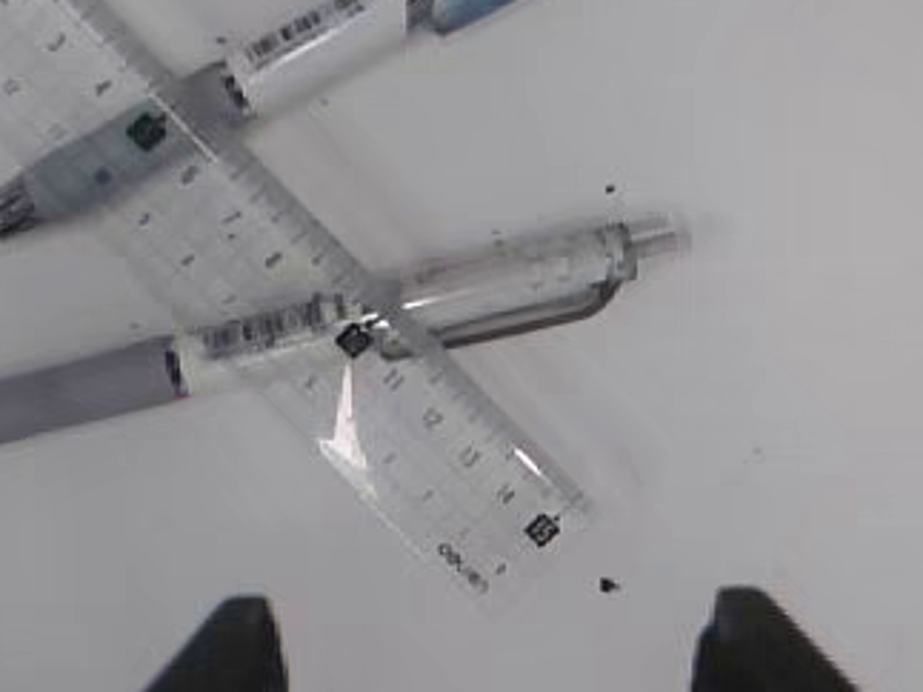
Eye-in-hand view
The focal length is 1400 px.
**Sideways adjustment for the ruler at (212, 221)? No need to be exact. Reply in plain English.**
The horizontal offset in the image from the tool tip to the ruler at (212, 221) is 4 centimetres to the left.

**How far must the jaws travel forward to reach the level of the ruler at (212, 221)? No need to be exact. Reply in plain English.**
Ignoring sideways offset, the ruler at (212, 221) is ahead of the fingertips along the tool axis by 13 centimetres.

